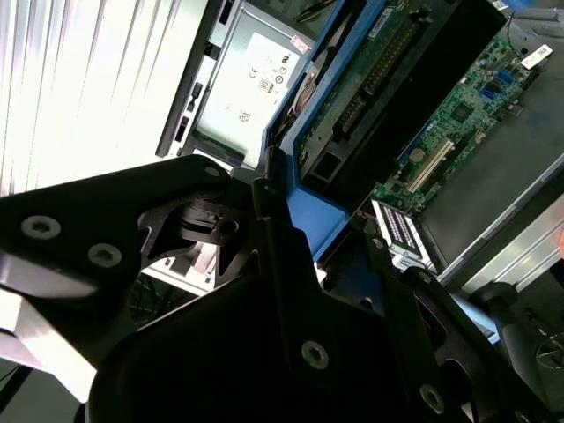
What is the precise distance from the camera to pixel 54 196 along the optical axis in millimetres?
74

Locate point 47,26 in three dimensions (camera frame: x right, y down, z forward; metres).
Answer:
(-0.298, -0.233, 0.439)

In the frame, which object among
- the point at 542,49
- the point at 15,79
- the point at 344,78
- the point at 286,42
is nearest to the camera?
the point at 344,78

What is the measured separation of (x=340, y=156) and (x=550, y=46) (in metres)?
0.362

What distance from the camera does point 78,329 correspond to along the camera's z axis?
2.57 inches

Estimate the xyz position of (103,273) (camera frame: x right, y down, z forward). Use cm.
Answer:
(-3.4, 1.2, 6.6)

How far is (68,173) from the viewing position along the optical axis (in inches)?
21.57

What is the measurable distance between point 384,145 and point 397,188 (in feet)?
1.308

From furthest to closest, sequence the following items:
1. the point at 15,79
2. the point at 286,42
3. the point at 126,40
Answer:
the point at 15,79 > the point at 126,40 > the point at 286,42

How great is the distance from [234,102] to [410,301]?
26.1 cm

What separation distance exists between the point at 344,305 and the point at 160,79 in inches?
18.14

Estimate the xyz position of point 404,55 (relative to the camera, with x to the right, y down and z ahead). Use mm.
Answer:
(40, -50, 112)

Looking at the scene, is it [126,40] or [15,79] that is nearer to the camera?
[126,40]

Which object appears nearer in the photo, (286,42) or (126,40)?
(286,42)

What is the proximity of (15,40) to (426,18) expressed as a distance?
0.546 meters

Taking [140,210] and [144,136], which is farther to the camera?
[144,136]

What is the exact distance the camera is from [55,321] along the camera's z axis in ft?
0.212

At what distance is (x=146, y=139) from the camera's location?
51.1 centimetres

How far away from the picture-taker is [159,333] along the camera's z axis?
6.4 centimetres

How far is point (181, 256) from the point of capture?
23.56 inches

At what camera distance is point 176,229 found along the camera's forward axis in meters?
0.104

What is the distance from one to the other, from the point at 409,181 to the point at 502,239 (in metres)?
0.160

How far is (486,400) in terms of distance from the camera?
0.090 metres
